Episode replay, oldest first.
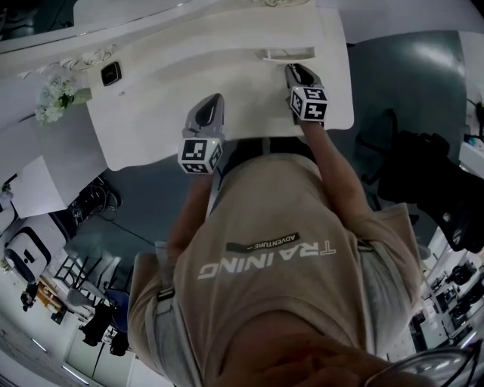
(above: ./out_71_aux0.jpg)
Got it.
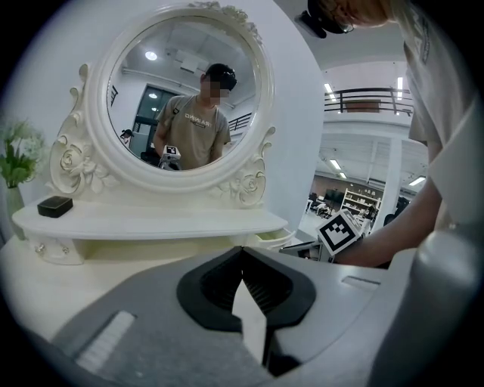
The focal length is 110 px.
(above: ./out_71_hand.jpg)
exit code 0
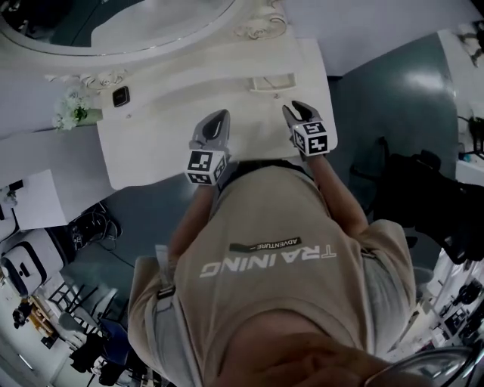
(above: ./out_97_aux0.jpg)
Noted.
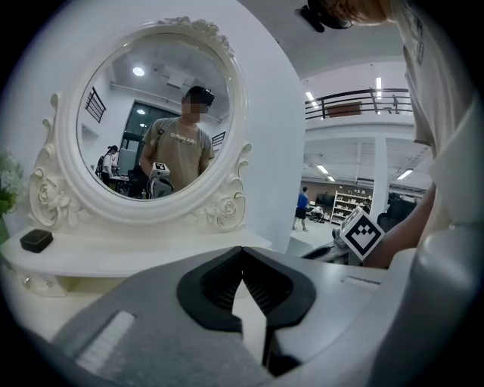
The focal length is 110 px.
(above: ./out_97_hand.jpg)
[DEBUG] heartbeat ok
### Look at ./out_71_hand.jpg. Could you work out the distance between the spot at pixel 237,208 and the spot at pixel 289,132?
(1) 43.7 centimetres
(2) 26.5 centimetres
1

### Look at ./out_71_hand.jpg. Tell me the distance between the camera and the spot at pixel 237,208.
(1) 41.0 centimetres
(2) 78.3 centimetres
1

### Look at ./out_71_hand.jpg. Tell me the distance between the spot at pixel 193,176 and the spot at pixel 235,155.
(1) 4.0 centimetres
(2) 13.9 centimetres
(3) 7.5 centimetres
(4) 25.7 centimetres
2

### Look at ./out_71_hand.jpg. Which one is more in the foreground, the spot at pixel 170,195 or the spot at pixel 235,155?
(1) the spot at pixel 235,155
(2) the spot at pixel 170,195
2

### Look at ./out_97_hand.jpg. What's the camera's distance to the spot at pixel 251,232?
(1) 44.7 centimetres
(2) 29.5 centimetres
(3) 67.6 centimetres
1

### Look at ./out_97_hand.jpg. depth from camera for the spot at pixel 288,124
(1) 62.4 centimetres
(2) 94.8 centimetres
1

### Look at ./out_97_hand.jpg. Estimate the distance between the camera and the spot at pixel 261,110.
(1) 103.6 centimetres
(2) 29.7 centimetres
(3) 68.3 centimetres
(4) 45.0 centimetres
4

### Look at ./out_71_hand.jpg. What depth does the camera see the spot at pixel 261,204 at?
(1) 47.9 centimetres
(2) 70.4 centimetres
1

